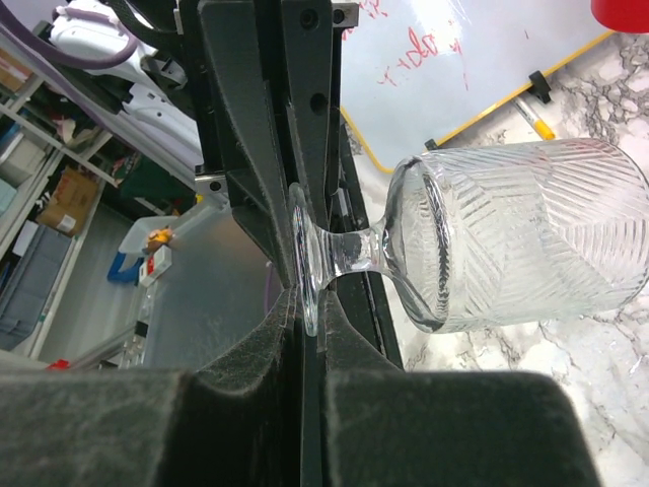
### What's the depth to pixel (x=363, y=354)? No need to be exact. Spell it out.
eight centimetres

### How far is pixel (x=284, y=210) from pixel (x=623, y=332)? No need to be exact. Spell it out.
thirty-three centimetres

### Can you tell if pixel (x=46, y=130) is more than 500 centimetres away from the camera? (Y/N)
N

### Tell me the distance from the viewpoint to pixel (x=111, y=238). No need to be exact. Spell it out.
two hundred seventy-seven centimetres

